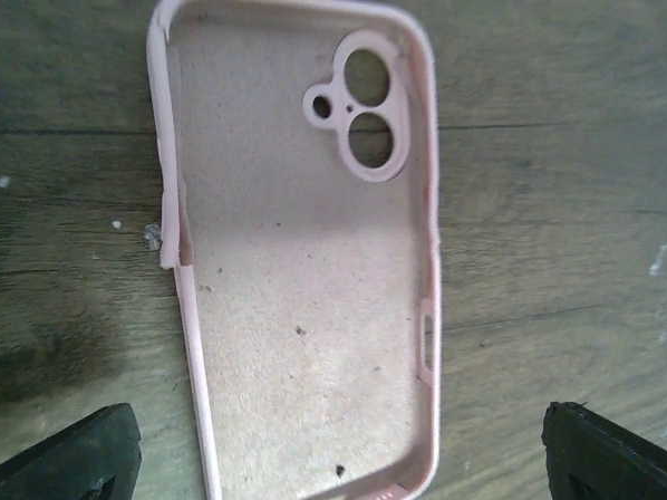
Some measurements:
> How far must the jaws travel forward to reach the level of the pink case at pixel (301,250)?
~4.3 centimeters
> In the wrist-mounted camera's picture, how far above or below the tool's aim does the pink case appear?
up by 2.5 centimeters
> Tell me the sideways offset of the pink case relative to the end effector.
left by 1.1 centimeters
